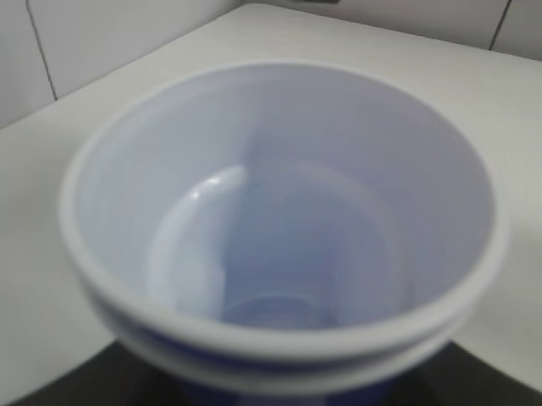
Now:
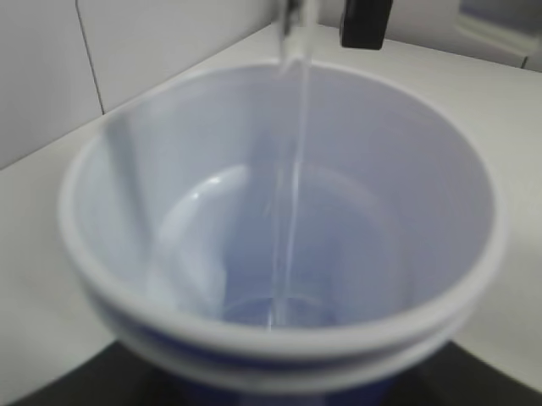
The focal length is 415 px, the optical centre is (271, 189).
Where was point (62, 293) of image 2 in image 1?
[5, 291]
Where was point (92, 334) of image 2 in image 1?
[38, 334]
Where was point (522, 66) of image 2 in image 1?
[490, 48]
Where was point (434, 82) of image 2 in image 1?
[402, 64]
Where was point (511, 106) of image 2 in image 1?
[479, 86]
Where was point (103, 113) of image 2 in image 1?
[56, 99]
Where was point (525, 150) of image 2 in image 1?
[493, 130]
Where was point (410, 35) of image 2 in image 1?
[378, 19]
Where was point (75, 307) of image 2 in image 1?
[19, 305]
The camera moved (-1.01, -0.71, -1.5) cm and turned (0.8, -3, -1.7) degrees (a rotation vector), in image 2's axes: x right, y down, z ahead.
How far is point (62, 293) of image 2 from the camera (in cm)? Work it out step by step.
In image 1: (5, 291)
Lens distortion: small
Without the rotation = (5, 291) rotated by (-0.8, 3, 1.7) degrees = (31, 286)
Parallax in x = 31 - 62 = -31 px
Pixels from centre = 31 - 271 = -240 px
Depth = (focal length * move right - pixels from centre * move ahead) / parallax = (415 * (-1.01) - (-240) * (-1.5)) / (-31) = (-419.15 - 360) / (-31) = -779.15 / (-31) = 25.1 cm
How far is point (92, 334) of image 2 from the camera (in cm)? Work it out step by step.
In image 1: (38, 334)
Lens distortion: small
Without the rotation = (38, 334) rotated by (-0.8, 3, 1.7) degrees = (61, 330)
Parallax in x = 61 - 92 = -31 px
Pixels from centre = 61 - 271 = -210 px
Depth = (focal length * move right - pixels from centre * move ahead) / parallax = (415 * (-1.01) - (-210) * (-1.5)) / (-31) = (-419.15 - 315) / (-31) = -734.15 / (-31) = 23.7 cm
